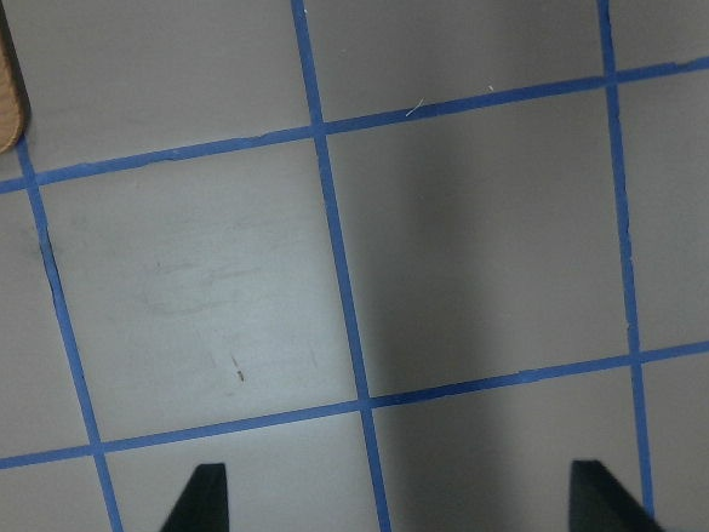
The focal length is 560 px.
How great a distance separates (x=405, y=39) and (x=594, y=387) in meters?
0.337

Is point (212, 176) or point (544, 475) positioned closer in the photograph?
point (212, 176)

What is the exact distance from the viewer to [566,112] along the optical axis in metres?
0.458

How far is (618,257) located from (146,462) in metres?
0.449

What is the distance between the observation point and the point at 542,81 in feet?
1.489

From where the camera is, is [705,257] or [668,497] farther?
[668,497]

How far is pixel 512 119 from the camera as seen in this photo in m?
0.458

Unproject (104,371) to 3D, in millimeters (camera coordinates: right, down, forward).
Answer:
(-216, 91, 484)

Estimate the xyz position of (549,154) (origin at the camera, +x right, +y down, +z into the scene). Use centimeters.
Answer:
(16.1, -9.2, 46.3)

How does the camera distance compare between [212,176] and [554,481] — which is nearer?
[212,176]

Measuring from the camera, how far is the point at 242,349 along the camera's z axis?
483 millimetres

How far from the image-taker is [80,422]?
1.608 feet

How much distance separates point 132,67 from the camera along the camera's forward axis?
0.447m

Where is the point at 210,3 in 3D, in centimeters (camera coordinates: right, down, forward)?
(-11.3, -20.7, 44.1)

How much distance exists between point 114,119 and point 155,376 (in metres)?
0.218

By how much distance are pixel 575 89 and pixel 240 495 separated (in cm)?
45.1

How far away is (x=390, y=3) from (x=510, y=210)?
19.2cm

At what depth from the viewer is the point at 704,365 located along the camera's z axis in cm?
49.1

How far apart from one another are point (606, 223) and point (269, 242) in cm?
28.3

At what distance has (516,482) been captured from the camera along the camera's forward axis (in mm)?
505

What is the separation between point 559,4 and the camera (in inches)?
17.54
